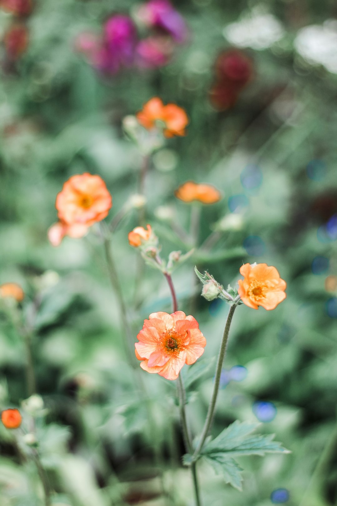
the hairy flower stem @ (217, 384) depth (from camera): 294mm
the green leaf @ (243, 442) depth value: 299mm
true length of the hairy flower stem @ (217, 384): 85mm
camera-to-orange flower facing camera @ (169, 343) distance: 286mm
true width of the orange flower facing camera @ (169, 343): 35mm
dist the green leaf @ (243, 442) to the hairy flower stem @ (217, 384): 36mm
